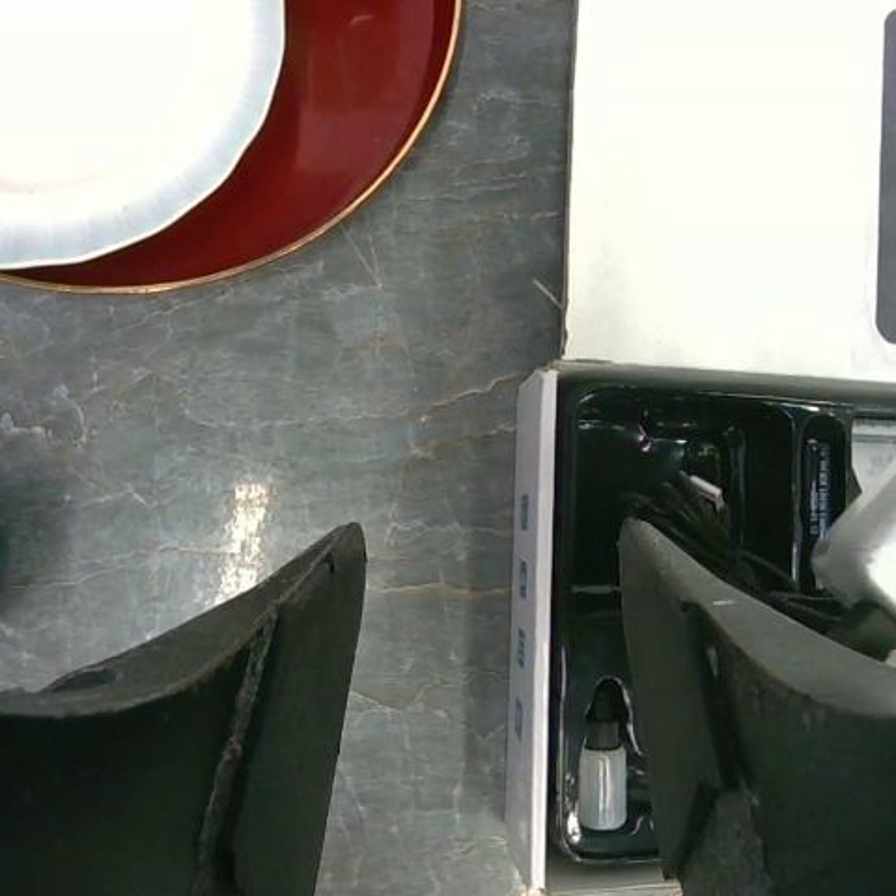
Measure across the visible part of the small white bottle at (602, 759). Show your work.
Physical size ≈ 5.5 cm
Edge pixels: (602, 689), (602, 829)
Apparent size = 829 − 689 = 140 px
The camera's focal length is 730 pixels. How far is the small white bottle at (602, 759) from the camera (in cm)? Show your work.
Distance = focal length × physical size / apparent size = 730 × 5.5 / 140 = 28.7 cm
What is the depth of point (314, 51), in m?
0.34
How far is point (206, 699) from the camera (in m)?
0.07
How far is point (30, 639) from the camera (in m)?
0.31
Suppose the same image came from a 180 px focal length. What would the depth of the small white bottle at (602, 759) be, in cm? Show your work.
Distance = focal length × physical size / apparent size = 180 × 5.5 / 140 = 7.1 cm
